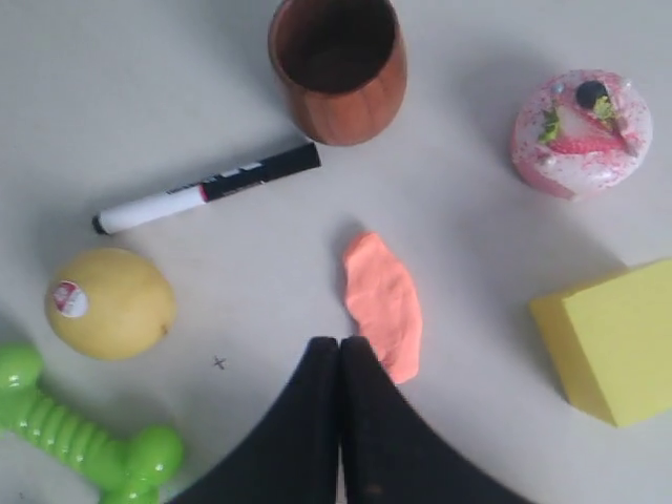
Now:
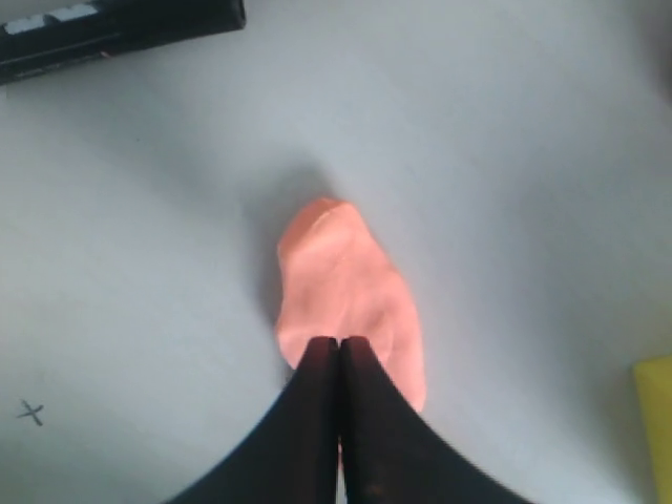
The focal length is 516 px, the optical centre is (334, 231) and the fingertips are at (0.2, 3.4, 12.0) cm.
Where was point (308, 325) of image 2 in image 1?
[361, 293]
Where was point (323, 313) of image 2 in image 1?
[368, 285]
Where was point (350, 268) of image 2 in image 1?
[378, 262]
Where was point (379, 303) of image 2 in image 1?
[394, 276]
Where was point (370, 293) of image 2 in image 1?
[388, 272]
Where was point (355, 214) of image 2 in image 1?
[377, 237]
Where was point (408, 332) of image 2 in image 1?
[410, 289]
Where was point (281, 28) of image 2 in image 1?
[338, 165]
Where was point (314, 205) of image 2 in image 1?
[358, 236]
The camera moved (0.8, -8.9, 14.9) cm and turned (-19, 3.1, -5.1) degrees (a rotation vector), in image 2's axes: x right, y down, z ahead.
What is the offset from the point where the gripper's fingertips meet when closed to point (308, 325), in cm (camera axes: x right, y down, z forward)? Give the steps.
In image 1: (361, 293)
Lens distortion: small
With the camera's turn undone = (361, 293) rotated by (19, -3.1, 5.1) degrees = (335, 121)
Shift in y = 121 - 325 = -204 px
Pixels from centre = 121 - 231 = -110 px
Depth = (focal length · move down - pixels from centre · move ahead) / shift = (516 · (-8.9) - (-110) · 14.9) / (-204) = (-4592.4 - (-1639)) / (-204) = -2953.4 / (-204) = 14.5 cm
Right of the camera = (x - centre x) · depth / focal length = (308 - 334) · 14.5 / 516 = -0.7 cm
Down from the camera = (y - centre y) · depth / focal length = (325 - 231) · 14.5 / 516 = 2.6 cm
From the fingertips = (right, down, depth) - fingertips = (-0.7, 2.6, 14.5) - (0.2, 3.4, 12.0) = (-0.9, -0.8, 2.5) cm
Is that point where the fingertips would close? no
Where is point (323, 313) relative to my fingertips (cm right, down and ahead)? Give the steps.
In image 1: (368, 285)
Lens distortion: small
With the camera's turn undone = (368, 285) rotated by (19, -3.1, 5.1) degrees = (343, 114)
Shift in y = 114 - 313 = -199 px
Pixels from centre = 114 - 231 = -117 px
Depth = (focal length · move down - pixels from centre · move ahead) / shift = (516 · (-8.9) - (-117) · 14.9) / (-199) = (-4592.4 - (-1743.3)) / (-199) = -2849.1 / (-199) = 14.3 cm
Right of the camera = (x - centre x) · depth / focal length = (323 - 334) · 14.3 / 516 = -0.3 cm
Down from the camera = (y - centre y) · depth / focal length = (313 - 231) · 14.3 / 516 = 2.3 cm
From the fingertips = (right, down, depth) - fingertips = (-0.3, 2.3, 14.3) - (0.2, 3.4, 12.0) = (-0.5, -1.1, 2.3) cm
Is that point where the fingertips would close? no
